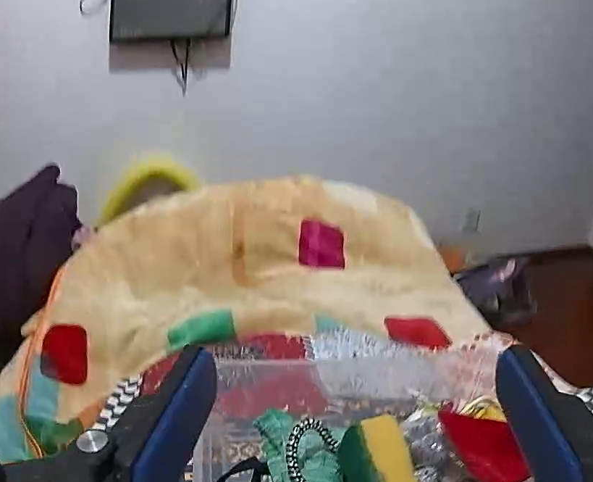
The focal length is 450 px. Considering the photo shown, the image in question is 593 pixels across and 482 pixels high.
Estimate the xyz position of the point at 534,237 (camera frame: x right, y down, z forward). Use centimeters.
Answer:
(118.4, -1.6, 199.8)

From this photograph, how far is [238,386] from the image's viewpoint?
1.135ft

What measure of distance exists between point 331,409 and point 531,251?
200.2 cm

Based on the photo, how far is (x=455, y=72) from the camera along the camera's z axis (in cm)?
158.3

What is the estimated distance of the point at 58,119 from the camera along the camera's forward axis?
1360 millimetres

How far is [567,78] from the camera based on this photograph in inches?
66.51

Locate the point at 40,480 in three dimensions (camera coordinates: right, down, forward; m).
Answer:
(-0.055, 0.049, 0.072)

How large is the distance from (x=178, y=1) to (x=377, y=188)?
1.017 metres

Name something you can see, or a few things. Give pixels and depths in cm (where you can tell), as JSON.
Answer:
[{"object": "black-white band", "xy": [292, 462]}, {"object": "folded beige blanket", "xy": [241, 267], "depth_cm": 73.5}, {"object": "dark garment", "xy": [17, 260], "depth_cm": 69.4}, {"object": "yellow-green sponge", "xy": [382, 463], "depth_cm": 23.0}]

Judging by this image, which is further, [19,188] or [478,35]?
[478,35]

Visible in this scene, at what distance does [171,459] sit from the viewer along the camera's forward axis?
0.296ft

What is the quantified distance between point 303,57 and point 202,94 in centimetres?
37.0

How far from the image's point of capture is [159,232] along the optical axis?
0.764m

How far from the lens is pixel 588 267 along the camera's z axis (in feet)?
6.658

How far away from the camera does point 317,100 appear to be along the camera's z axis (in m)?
1.532

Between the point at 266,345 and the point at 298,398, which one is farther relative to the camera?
the point at 266,345

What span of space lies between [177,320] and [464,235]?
61.63 inches

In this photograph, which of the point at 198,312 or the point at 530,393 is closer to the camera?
the point at 530,393
